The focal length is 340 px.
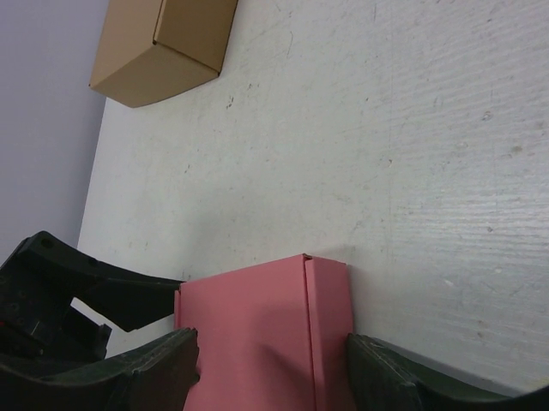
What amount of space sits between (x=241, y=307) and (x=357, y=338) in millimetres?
55

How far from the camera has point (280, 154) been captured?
0.641 ft

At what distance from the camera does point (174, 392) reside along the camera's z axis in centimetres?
10.5

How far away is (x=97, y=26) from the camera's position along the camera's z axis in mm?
684

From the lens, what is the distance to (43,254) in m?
0.212

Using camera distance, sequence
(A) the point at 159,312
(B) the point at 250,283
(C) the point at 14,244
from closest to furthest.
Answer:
(B) the point at 250,283
(A) the point at 159,312
(C) the point at 14,244

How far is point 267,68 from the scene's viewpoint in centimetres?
21.8

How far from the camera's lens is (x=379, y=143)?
0.147 metres

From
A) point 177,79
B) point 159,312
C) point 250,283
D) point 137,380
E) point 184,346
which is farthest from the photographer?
point 177,79

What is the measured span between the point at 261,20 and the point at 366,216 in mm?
164

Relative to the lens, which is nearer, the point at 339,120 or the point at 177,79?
the point at 339,120

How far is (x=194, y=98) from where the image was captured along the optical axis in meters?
0.294

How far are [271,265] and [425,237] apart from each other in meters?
0.062

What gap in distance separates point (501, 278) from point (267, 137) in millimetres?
142

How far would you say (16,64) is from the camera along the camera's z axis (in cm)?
60.9

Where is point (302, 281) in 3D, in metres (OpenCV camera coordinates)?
(0.011, 0.029, 0.129)

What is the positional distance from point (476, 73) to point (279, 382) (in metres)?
0.137

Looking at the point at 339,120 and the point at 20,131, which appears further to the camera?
the point at 20,131

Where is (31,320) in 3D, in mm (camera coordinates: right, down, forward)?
(-141, 68, 195)

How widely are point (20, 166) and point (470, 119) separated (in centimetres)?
72.8

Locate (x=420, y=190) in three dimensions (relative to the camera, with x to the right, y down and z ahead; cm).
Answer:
(5.7, -0.5, 13.0)

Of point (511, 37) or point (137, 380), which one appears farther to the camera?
point (511, 37)

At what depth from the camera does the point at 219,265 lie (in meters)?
0.229
